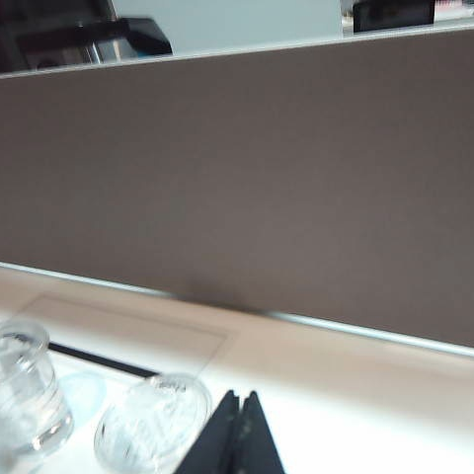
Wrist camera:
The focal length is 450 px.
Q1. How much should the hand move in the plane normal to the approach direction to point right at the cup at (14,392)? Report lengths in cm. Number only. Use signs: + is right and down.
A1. (-26.0, 27.7)

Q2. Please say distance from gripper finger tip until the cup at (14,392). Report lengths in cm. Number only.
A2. 44.2

